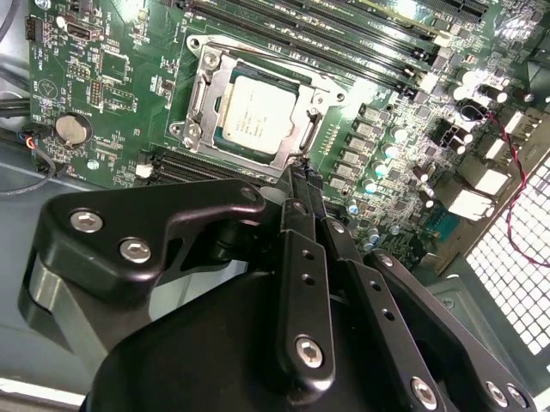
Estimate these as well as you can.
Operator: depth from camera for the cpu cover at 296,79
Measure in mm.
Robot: 208
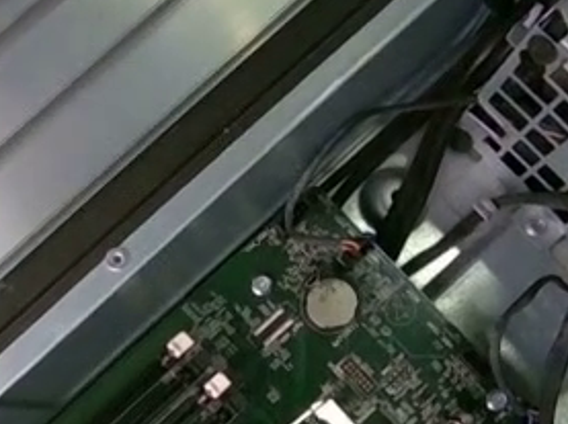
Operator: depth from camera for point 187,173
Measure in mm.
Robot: 177
